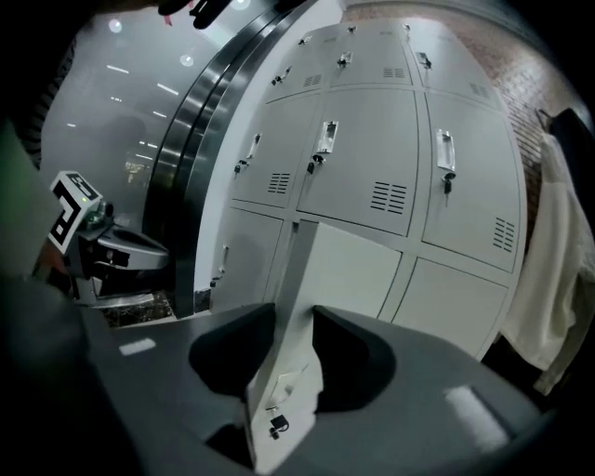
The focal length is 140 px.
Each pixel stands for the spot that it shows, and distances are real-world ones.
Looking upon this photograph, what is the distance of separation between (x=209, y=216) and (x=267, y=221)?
0.258 metres

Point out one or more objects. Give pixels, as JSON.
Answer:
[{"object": "open locker door", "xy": [340, 270]}]

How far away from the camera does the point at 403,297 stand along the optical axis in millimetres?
229

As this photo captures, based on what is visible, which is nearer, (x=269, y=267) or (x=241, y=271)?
(x=269, y=267)

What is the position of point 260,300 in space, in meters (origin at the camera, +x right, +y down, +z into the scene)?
(-0.113, 0.196, 0.398)

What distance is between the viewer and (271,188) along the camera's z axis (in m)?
0.404

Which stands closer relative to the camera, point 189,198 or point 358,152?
point 358,152

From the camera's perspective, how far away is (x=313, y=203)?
13.22 inches

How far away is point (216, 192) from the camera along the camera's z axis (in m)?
0.475

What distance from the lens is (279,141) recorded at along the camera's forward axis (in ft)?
1.321

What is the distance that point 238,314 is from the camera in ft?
0.247

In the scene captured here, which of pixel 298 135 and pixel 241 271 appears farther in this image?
pixel 241 271

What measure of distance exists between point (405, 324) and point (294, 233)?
329mm

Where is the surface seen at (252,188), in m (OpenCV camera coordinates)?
(-0.152, -0.161, 0.442)

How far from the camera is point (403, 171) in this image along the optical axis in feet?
0.790

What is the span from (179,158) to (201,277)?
452mm

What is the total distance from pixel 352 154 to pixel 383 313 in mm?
361

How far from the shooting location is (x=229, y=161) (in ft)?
1.567
